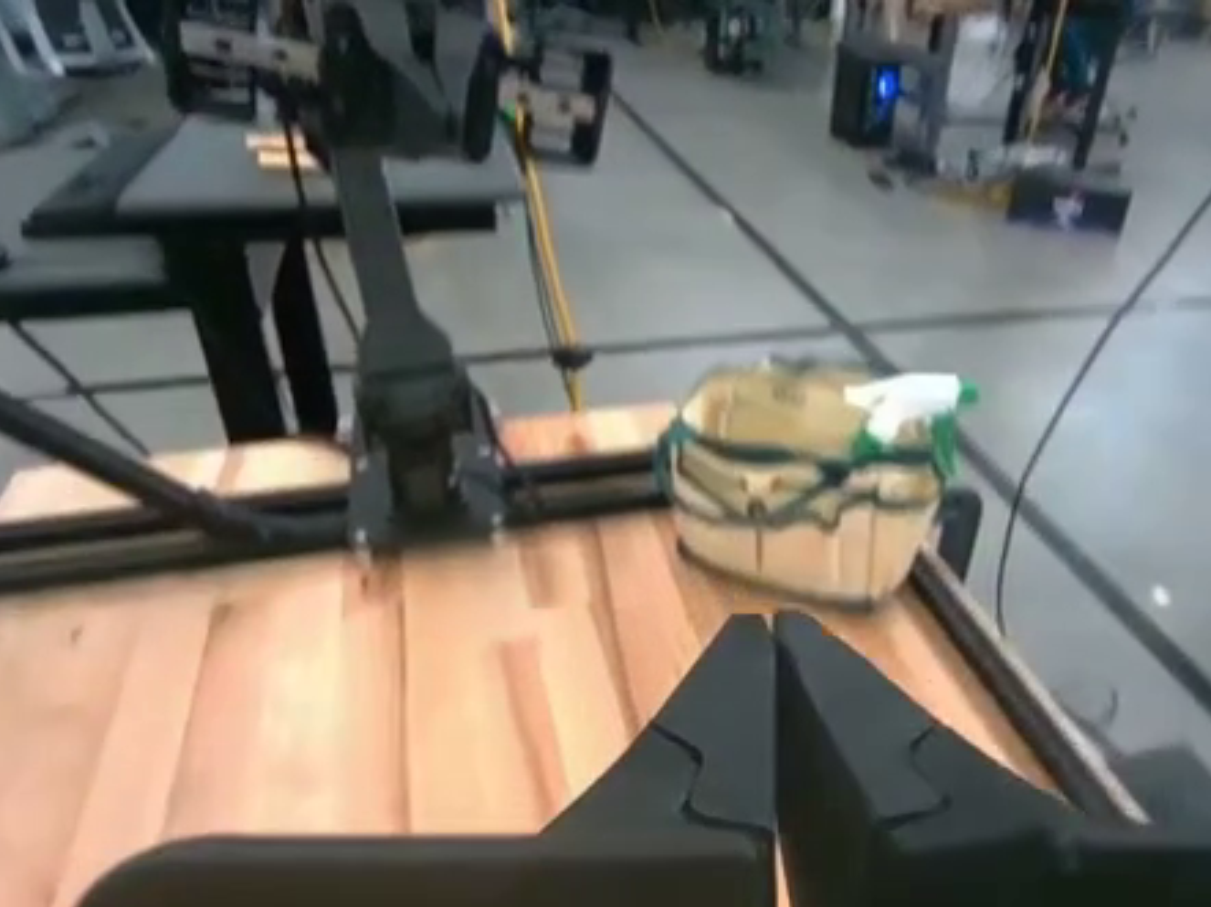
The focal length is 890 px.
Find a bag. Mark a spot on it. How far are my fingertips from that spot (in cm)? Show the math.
Where the fingertips would meet: at (768, 649), depth ≈ 10.9 cm
Bag: at (806, 489), depth ≈ 61.0 cm
Ahead = object depth - fingertip depth = 61.0 - 10.9 = 50.1 cm
Right of the fingertips ≈ 7.5 cm
Down from the fingertips ≈ -2.5 cm
Straight-line distance = √(ahead² + right² + down²) = √(50.1² + 7.5² + (-2.5)²) = 50.7 cm
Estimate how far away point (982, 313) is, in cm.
334.8
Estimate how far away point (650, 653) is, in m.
0.639
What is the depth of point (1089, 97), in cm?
449.3
